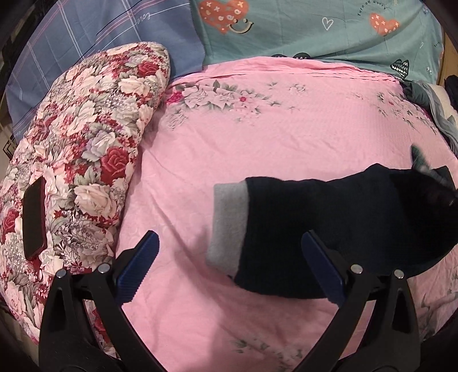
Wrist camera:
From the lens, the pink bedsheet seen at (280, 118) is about 0.32 m away.
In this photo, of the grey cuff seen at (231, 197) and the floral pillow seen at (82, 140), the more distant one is the floral pillow.
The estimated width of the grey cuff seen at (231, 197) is 0.03 m.
